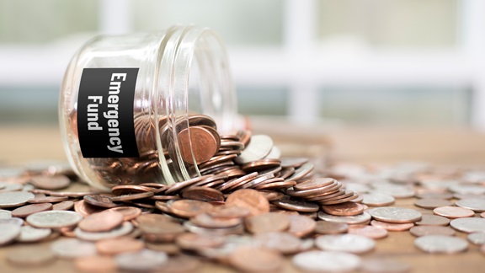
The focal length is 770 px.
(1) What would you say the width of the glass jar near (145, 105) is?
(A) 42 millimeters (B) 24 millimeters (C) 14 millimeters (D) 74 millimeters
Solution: D
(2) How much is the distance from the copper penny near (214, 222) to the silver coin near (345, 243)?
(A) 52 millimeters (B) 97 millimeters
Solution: A
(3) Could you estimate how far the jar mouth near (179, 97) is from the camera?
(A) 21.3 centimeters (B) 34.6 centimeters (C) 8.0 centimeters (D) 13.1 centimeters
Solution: B
